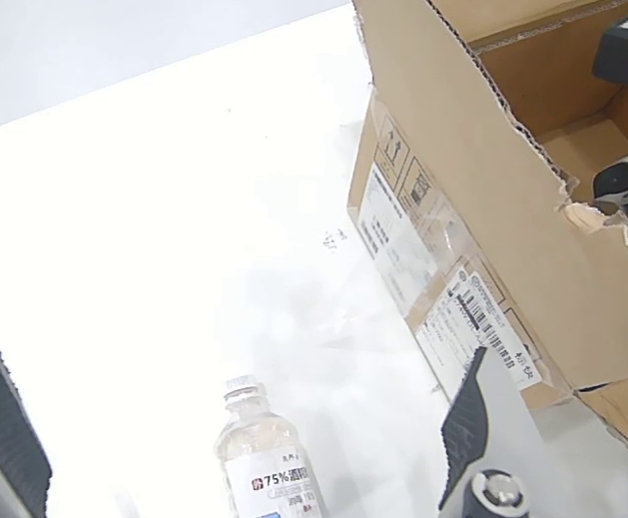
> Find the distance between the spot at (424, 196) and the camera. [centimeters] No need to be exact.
I'd say 34 centimeters.
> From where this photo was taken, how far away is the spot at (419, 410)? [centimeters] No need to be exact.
It's about 41 centimeters away.
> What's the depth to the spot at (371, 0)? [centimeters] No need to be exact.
Its depth is about 26 centimeters.
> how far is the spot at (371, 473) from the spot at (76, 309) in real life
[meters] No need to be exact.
It comes to 0.31 meters.
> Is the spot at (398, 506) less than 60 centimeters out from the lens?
yes
